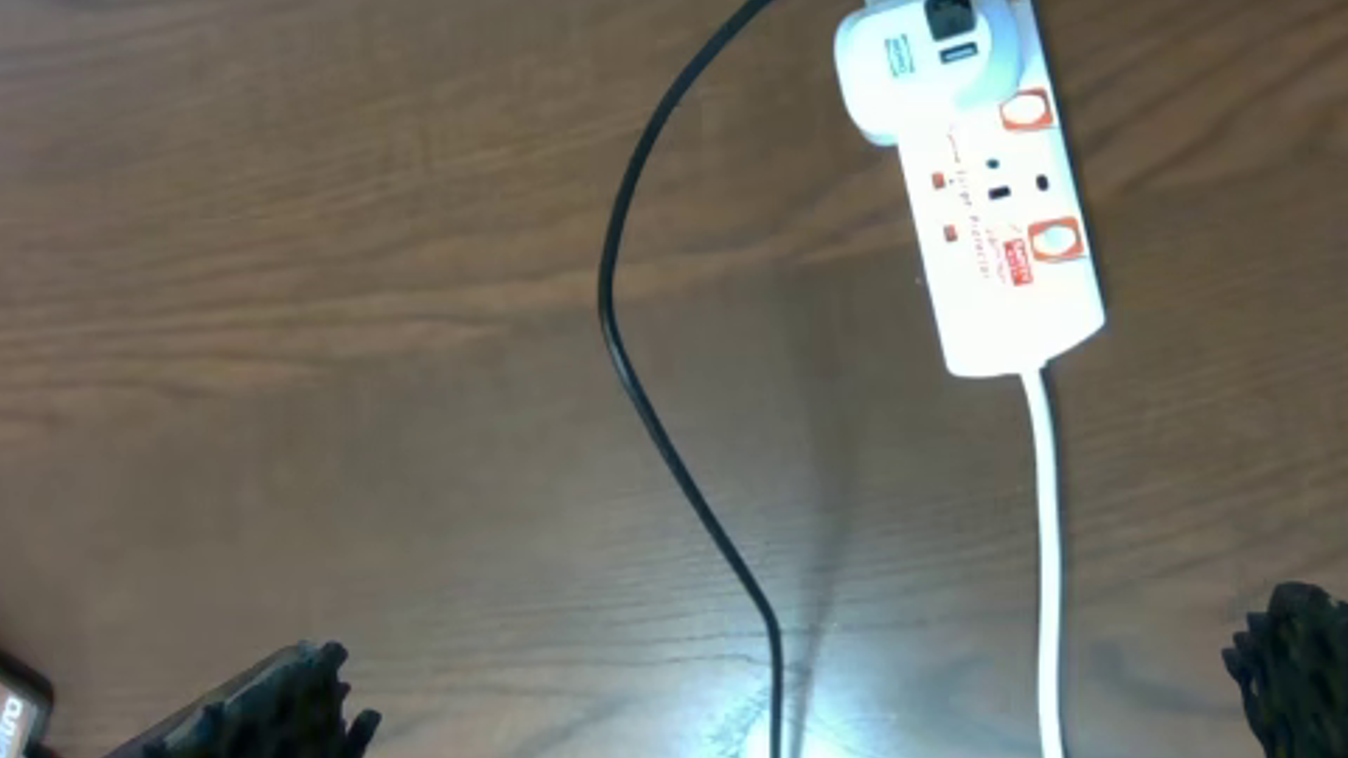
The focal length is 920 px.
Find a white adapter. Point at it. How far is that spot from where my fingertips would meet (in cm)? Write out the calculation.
Where the fingertips would meet: at (759, 694), depth ≈ 9.5 cm
White adapter: at (942, 68), depth ≈ 34.1 cm
Ahead = object depth - fingertip depth = 34.1 - 9.5 = 24.6 cm
Right of the fingertips ≈ 6.8 cm
Down from the fingertips ≈ -14.4 cm
Total distance = sqrt(ahead^2 + right^2 + down^2) = sqrt(24.6^2 + 6.8^2 + (-14.4)^2) = 29.3 cm
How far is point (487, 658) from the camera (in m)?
0.44
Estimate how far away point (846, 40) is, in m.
0.35
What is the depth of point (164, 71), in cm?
48.5
